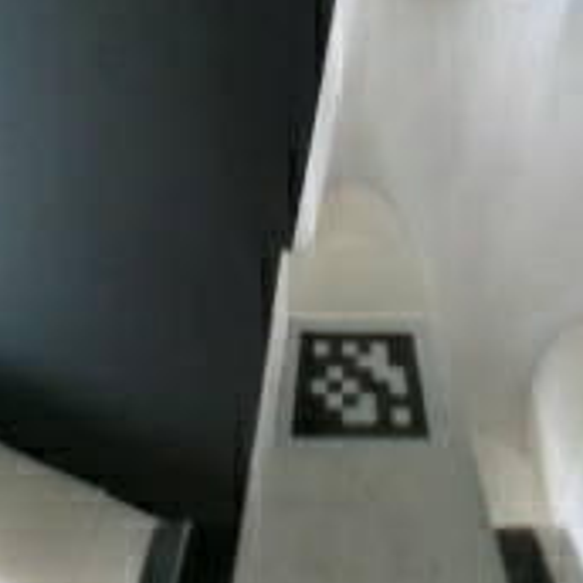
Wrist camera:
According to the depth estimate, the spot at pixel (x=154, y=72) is 0.141 m from the camera.
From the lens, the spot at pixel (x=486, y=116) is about 0.132 m away.
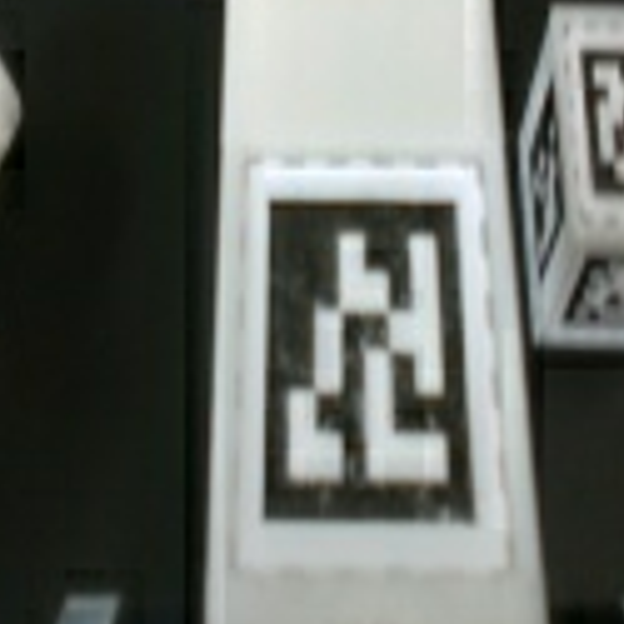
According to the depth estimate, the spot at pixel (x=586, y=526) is 0.166 m from the camera.
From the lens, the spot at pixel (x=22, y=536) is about 0.164 m away.
